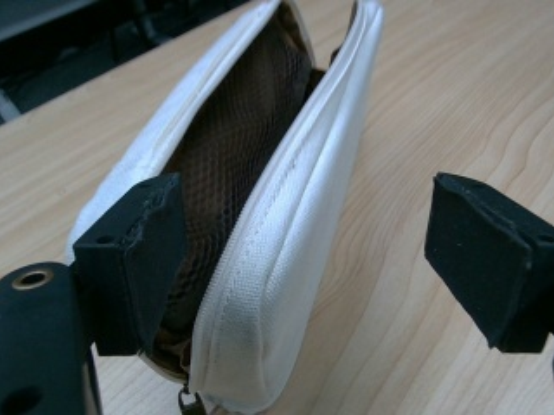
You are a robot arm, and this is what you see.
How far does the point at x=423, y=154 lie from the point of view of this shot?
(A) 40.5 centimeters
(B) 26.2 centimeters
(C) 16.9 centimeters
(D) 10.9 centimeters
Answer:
B
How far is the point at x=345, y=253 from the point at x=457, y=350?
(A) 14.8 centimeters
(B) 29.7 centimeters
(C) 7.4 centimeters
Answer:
C
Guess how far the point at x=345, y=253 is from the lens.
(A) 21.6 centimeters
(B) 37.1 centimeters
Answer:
A
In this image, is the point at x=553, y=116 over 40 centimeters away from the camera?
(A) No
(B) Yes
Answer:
A
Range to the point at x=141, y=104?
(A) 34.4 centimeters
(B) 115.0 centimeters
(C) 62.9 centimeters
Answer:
A
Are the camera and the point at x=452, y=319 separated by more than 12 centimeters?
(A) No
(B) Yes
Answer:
B
